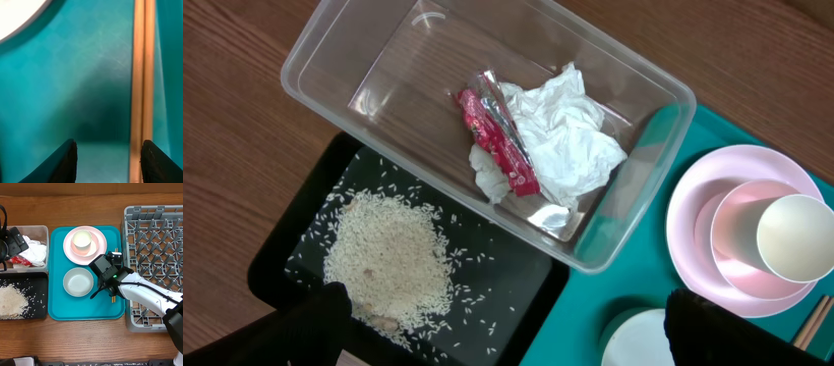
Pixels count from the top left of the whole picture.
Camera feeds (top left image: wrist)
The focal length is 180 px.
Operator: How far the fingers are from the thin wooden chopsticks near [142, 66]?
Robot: About 2.3 inches straight-line.
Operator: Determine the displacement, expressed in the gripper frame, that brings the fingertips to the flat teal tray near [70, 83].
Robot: 1.0 inches left, 0.7 inches up and 1.7 inches forward in the gripper frame.
